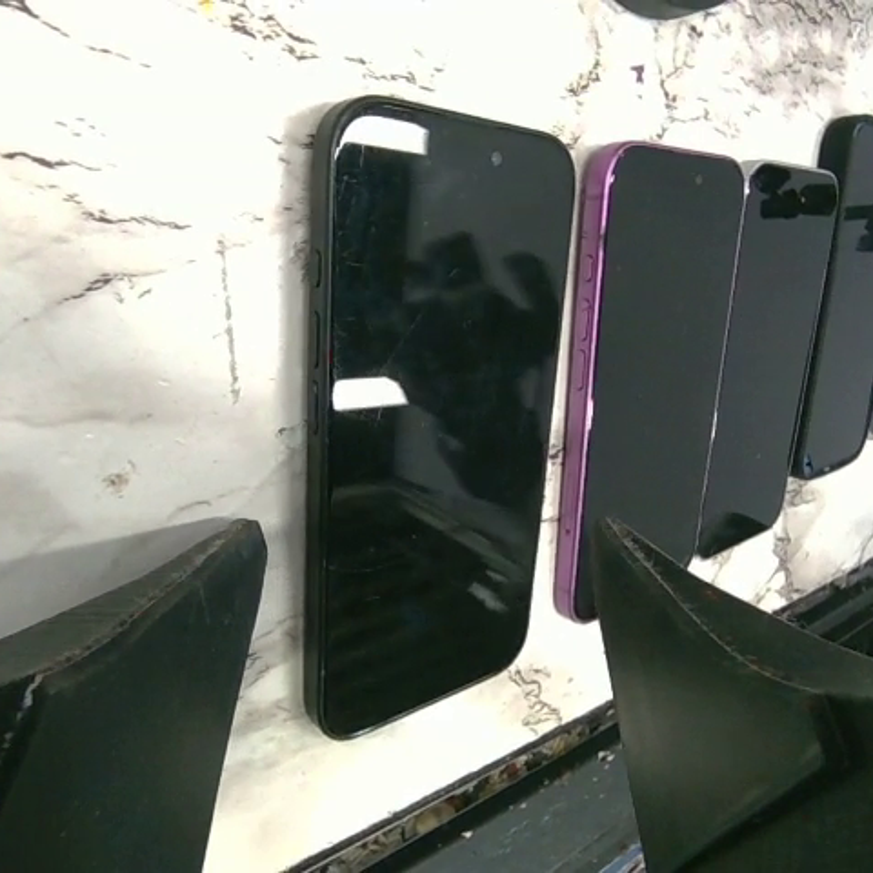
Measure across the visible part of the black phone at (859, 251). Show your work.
Actual size ≈ 15.3 cm
Endpoints: (840, 465), (872, 118)
Apparent size = √((872 - 840)² + (465 - 118)²) = 348 px
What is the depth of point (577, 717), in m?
0.254
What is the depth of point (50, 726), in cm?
7.2
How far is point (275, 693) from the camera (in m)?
0.166
